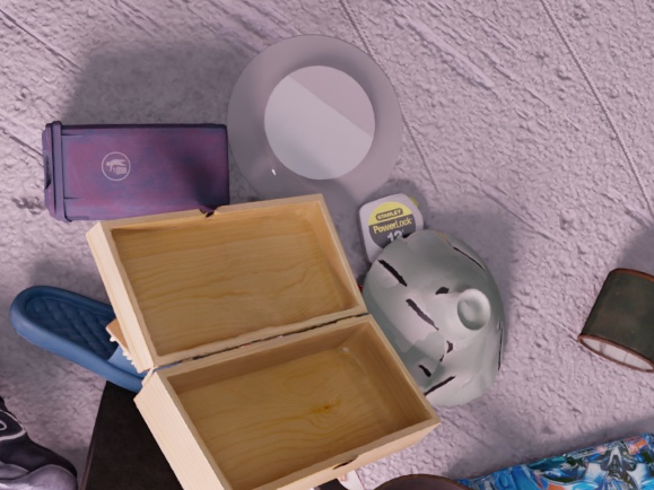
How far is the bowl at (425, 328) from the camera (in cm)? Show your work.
Opposite edges: (391, 241), (488, 389)
Physical size across the line of sight ~ 16.9 cm
Size in pixels = sqrt((488 - 391)**2 + (389 - 241)**2) = 177 px
Focal length ~ 1040 px
Distance from the camera = focal length * physical size / size in pixels = 1040 * 16.9 / 177 = 99.3 cm
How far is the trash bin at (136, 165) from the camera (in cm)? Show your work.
Opposite edges: (43, 171), (229, 171)
Physical size across the line of sight ~ 16.6 cm
Size in pixels = 229 - 43 = 186 px
Distance from the camera = focal length * physical size / size in pixels = 1040 * 16.6 / 186 = 92.8 cm
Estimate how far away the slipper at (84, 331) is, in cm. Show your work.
Opposite edges: (10, 306), (144, 373)
Physical size across the line of sight ~ 13.4 cm
Size in pixels = sqrt((144 - 10)**2 + (373 - 306)**2) = 150 px
Distance from the camera = focal length * physical size / size in pixels = 1040 * 13.4 / 150 = 92.9 cm
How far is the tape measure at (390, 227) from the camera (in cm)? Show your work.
Opposite edges: (363, 242), (418, 206)
Physical size across the line of sight ~ 6.4 cm
Size in pixels = sqrt((418 - 363)**2 + (242 - 206)**2) = 66 px
Distance from the camera = focal length * physical size / size in pixels = 1040 * 6.4 / 66 = 100.8 cm
